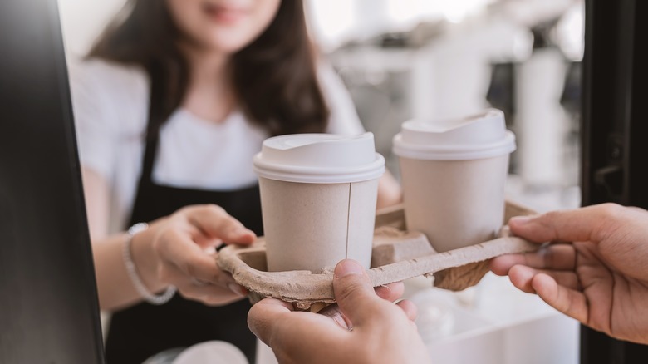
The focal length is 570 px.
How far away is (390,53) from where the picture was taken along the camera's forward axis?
3.16 meters

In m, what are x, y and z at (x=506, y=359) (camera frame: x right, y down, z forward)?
(0.24, 0.23, 0.74)

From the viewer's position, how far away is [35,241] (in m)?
0.41

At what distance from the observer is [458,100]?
3.51m

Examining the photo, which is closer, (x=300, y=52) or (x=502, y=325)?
(x=502, y=325)

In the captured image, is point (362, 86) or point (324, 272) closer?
point (324, 272)

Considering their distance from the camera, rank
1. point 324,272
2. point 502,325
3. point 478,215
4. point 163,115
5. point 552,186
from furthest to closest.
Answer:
1. point 552,186
2. point 163,115
3. point 502,325
4. point 478,215
5. point 324,272

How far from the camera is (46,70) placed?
403 mm

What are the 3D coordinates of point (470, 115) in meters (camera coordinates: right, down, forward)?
(0.16, -0.07, 0.63)

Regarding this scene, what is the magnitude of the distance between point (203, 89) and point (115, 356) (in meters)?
0.58

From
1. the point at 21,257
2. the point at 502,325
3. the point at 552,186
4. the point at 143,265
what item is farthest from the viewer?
the point at 552,186

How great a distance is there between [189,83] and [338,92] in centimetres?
34

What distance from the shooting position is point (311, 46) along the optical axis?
123 cm

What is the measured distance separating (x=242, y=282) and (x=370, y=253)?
5.4 inches

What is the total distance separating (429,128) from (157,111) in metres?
0.73

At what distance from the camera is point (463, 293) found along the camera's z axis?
3.38ft

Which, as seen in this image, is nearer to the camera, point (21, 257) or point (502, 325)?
point (21, 257)

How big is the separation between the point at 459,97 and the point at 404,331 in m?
3.24

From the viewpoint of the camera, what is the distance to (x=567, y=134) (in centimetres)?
277

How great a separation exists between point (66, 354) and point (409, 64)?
296cm

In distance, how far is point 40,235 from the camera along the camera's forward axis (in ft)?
1.36

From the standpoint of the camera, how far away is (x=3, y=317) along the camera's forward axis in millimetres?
409

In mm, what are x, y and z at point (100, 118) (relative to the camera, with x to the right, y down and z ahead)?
(-438, -125, 1123)
